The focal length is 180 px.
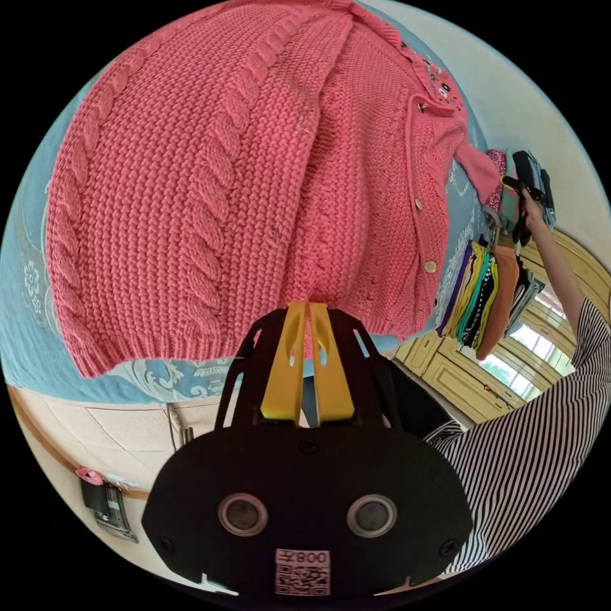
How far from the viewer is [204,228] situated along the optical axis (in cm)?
11.0

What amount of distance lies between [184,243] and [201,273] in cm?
2.7

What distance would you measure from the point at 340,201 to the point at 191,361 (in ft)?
0.685

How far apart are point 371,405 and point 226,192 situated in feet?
0.511

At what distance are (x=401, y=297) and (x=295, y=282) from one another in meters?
0.162

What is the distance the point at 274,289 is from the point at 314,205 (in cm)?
8.0

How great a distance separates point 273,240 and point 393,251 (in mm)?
152

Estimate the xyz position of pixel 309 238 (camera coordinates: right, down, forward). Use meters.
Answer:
(0.001, -0.063, 0.148)

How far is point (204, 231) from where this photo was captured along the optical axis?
111 mm

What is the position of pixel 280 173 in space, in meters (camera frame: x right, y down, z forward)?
(-0.021, -0.105, 0.112)

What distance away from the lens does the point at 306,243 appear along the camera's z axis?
14.9cm

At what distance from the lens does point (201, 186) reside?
0.313ft

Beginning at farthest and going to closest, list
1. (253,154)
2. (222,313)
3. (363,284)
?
(363,284) > (222,313) > (253,154)

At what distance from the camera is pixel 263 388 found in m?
0.070

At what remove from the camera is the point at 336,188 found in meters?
0.132

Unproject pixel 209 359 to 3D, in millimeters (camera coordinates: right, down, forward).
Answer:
(-92, 44, 149)

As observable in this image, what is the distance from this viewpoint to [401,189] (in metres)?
0.171

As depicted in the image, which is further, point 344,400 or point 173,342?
point 173,342

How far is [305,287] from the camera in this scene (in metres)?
0.166

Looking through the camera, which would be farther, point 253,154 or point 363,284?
point 363,284

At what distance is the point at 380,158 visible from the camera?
147mm

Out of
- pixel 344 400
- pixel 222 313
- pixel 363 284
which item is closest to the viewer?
pixel 344 400

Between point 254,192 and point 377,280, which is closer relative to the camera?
point 254,192
